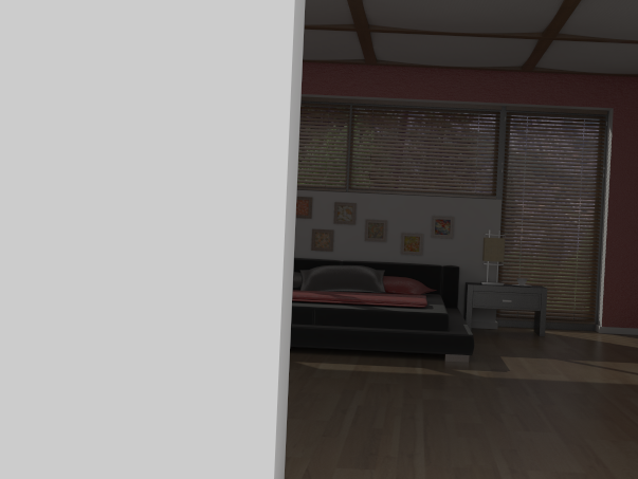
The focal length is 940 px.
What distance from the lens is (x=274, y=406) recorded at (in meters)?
2.41

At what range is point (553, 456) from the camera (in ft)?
11.6

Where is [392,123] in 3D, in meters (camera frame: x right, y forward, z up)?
(0.70, 8.94, 1.11)

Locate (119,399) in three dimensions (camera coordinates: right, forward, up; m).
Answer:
(-0.51, 2.46, -0.41)

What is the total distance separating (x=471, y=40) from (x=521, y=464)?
451cm

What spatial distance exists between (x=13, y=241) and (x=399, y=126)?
6.73m

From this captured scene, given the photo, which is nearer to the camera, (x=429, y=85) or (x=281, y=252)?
(x=281, y=252)

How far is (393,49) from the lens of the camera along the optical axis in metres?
7.71

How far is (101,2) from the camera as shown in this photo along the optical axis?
8.05 feet

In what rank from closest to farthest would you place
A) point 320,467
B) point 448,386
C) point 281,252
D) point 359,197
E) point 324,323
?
1. point 281,252
2. point 320,467
3. point 448,386
4. point 324,323
5. point 359,197

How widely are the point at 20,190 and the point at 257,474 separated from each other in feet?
3.10

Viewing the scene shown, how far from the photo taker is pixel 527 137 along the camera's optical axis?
8.86m

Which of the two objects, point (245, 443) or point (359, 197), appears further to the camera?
point (359, 197)

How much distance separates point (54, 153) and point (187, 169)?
0.34 m

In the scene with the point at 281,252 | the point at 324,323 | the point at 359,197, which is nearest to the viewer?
the point at 281,252

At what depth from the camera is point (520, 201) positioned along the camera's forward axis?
8.83 meters

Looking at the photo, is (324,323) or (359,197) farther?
(359,197)

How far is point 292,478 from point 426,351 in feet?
10.4

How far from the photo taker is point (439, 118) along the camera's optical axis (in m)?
8.88

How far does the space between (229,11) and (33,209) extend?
71cm

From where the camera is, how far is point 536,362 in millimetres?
6326

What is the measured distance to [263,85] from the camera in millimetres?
2412

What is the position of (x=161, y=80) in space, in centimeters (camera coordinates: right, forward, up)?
(-40, 244, 40)
